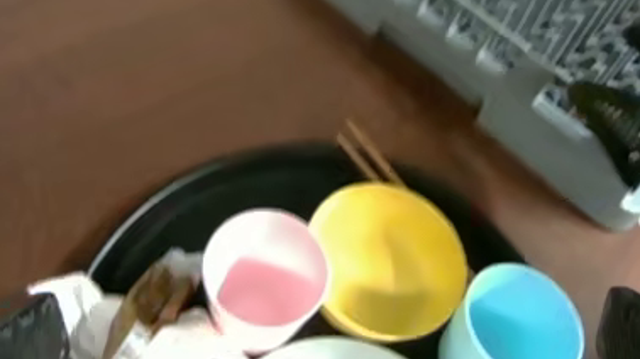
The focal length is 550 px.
Q: Which side should I shove the small blue cup near <513, 334> from, left or right, so it slides out of the frame across the closer side edge?
A: left
Q: Which word wrongly describes where the small pink cup near <264, 261> is relative to the small blue cup near <513, 334>, right or left?
A: right
Q: Which side of the small pink cup near <264, 261> do I put my fingers on to slide it farther from the gripper, left or right, in the camera view?
A: right
